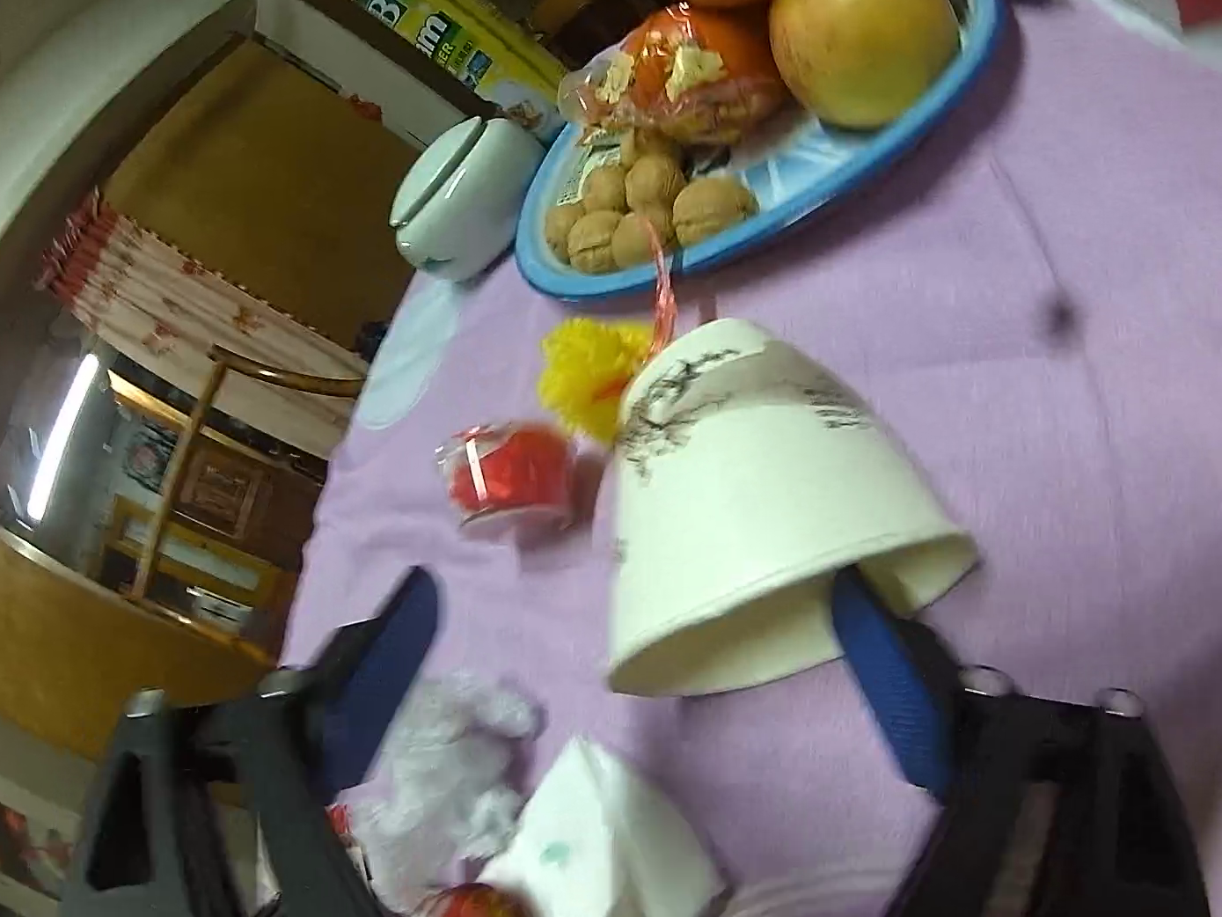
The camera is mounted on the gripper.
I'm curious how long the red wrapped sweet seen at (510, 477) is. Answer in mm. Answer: About 49 millimeters, I think.
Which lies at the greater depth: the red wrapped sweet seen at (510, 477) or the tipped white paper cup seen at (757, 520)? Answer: I'd go with the red wrapped sweet.
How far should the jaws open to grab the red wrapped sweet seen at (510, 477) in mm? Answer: roughly 32 millimeters
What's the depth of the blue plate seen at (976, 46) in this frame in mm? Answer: 128 millimeters from the camera.
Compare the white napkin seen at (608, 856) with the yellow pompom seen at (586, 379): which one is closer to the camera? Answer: Going with the white napkin.
